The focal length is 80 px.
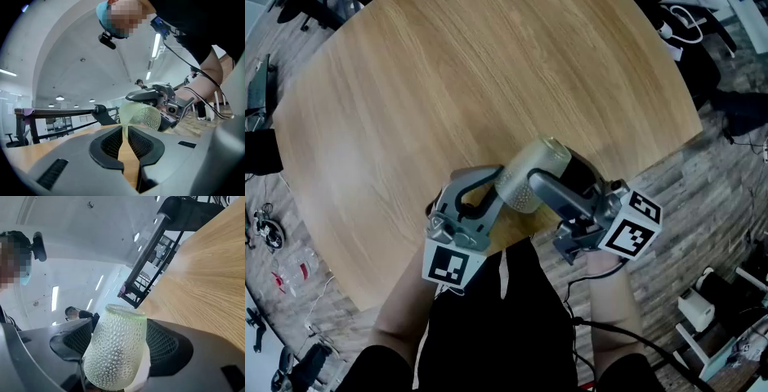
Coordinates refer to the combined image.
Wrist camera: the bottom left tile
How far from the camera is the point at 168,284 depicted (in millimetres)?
407

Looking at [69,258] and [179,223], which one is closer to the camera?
[179,223]

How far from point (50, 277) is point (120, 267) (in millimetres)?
4185

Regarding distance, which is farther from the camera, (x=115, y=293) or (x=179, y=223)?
(x=115, y=293)

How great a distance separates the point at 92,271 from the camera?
416.0cm

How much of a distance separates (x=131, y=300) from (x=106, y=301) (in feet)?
17.563

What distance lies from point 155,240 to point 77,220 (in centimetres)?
258.8

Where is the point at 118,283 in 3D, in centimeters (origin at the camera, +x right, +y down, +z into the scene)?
(-31.3, -75.1, 550.3)

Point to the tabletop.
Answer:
(220, 282)

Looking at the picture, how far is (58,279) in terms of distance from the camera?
2.565 meters

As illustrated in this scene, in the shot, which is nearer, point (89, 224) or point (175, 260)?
point (175, 260)

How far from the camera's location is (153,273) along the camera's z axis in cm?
543.6

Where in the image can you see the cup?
[113,353]

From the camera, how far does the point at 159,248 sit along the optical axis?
5.175m

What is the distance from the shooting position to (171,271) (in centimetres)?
46.1

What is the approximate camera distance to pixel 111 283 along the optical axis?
566.3 cm

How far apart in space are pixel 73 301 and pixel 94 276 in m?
2.085

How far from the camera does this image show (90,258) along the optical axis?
5.478 feet

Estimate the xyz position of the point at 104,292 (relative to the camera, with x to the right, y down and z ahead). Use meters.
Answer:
(-1.413, -0.124, 5.918)
